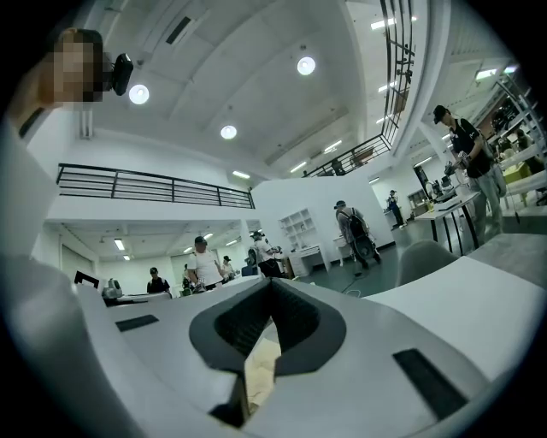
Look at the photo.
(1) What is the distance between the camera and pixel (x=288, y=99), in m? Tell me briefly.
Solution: Pixel (x=288, y=99) lies at roughly 4.12 m from the camera.
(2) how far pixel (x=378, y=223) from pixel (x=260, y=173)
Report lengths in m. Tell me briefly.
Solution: Measured point to point, pixel (x=378, y=223) and pixel (x=260, y=173) are 5.84 m apart.
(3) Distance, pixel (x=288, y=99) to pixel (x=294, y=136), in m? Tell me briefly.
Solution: The estimated distance from pixel (x=294, y=136) to pixel (x=288, y=99) is 2.18 m.
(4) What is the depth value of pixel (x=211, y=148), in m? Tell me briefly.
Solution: From where the picture was taken, pixel (x=211, y=148) is about 4.61 m away.
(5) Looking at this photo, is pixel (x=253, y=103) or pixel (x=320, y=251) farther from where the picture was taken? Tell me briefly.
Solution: As for pixel (x=253, y=103) and pixel (x=320, y=251), the farther away is pixel (x=253, y=103).
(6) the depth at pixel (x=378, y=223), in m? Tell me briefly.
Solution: The depth of pixel (x=378, y=223) is 2.90 m.
